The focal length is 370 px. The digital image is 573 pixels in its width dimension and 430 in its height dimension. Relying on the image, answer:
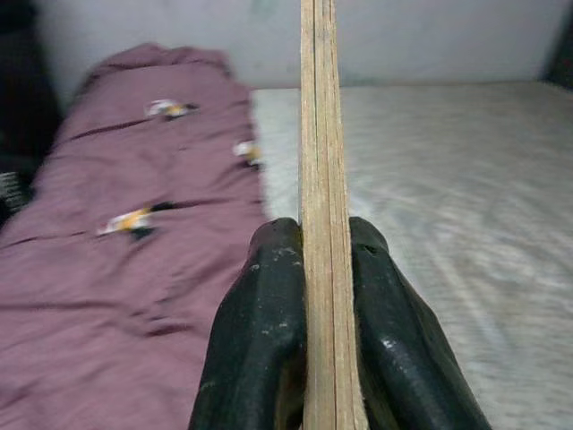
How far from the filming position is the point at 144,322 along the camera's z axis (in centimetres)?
46.7

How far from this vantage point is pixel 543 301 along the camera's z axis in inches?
21.67

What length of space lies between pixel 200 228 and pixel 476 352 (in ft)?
1.484

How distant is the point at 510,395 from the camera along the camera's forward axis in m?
0.434

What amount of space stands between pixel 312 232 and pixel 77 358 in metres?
0.466

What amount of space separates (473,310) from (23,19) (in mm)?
1201

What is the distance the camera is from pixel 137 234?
612 millimetres

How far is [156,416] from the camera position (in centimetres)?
37.1

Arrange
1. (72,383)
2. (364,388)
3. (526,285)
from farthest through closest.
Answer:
(526,285), (72,383), (364,388)

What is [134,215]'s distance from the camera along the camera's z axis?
651 mm

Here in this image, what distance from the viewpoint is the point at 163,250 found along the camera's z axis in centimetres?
57.7

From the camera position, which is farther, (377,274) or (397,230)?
(397,230)

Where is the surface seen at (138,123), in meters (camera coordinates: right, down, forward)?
(-0.392, -0.237, 0.939)

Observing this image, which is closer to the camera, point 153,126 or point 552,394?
point 552,394

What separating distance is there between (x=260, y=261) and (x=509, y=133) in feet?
3.930

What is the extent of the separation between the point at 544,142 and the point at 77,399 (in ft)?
3.912

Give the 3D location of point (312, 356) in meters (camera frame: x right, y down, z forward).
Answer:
(0.004, 0.025, 0.065)

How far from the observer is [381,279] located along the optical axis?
0.229 feet

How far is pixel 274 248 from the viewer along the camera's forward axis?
78mm

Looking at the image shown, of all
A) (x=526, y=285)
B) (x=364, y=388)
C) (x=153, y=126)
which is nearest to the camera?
(x=364, y=388)

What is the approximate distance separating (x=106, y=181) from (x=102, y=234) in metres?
0.179

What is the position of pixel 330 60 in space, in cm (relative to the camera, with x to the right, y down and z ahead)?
(1.2, -4.6, 10.8)
